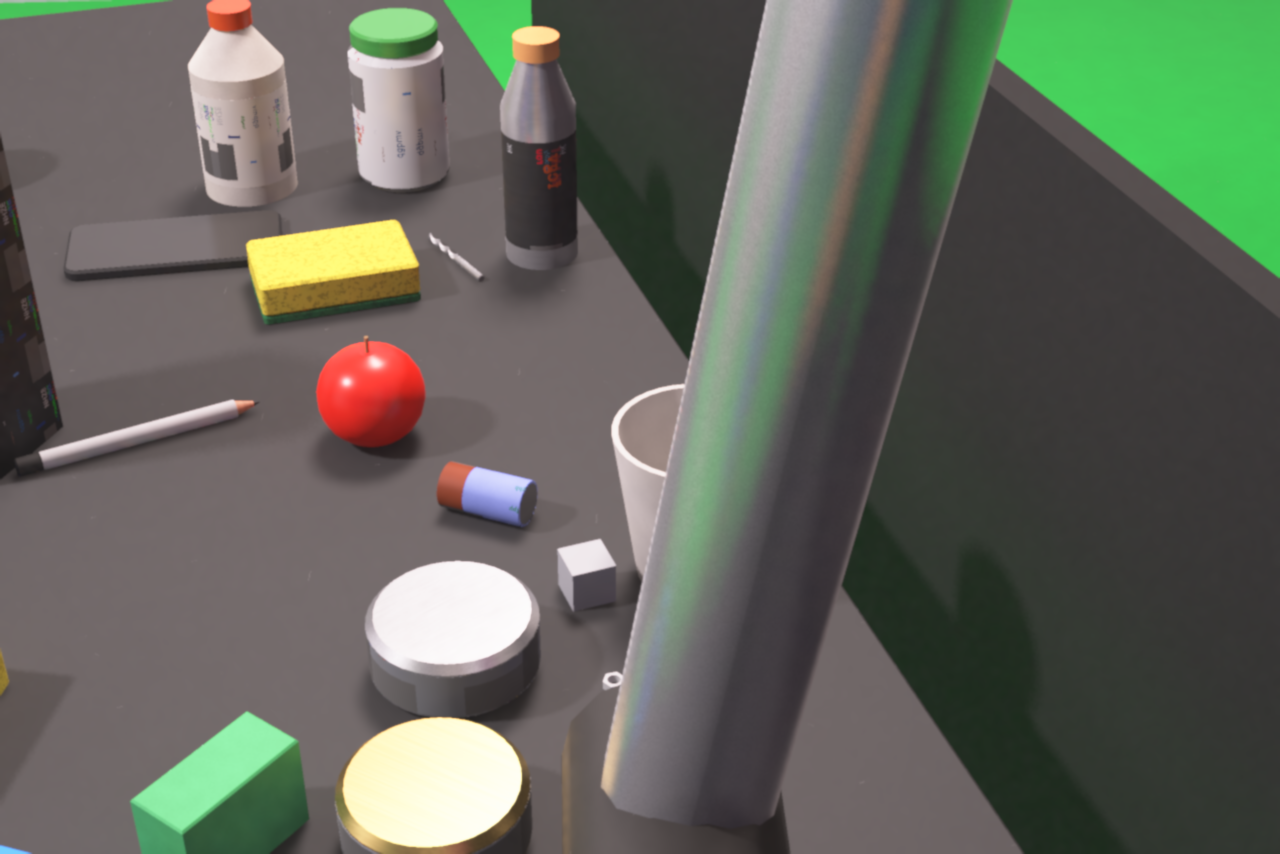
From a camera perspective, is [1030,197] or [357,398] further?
[357,398]

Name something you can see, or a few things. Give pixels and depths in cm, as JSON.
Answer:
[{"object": "can", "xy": [435, 792], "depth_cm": 76.8}, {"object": "bottle", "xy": [242, 111], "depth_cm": 125.6}]

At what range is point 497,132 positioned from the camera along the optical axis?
55.28 inches

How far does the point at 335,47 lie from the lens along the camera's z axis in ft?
5.07

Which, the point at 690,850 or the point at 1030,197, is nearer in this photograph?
the point at 690,850

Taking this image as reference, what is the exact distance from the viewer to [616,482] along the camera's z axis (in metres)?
1.02

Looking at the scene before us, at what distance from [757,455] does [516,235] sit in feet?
2.31

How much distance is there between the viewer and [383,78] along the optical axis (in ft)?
4.13

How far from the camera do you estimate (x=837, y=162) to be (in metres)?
0.48

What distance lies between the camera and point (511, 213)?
1206 mm

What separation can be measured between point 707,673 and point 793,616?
36mm

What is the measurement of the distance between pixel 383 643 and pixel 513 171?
1.431 feet

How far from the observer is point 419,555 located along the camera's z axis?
96.0 centimetres

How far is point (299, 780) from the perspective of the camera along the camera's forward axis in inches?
30.85

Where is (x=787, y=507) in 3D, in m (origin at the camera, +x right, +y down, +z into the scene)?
(0.045, 0.025, 0.543)

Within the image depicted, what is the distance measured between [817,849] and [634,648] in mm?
228

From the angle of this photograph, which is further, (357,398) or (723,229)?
(357,398)

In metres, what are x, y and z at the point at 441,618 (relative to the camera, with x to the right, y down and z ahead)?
(-0.096, 0.093, 0.863)
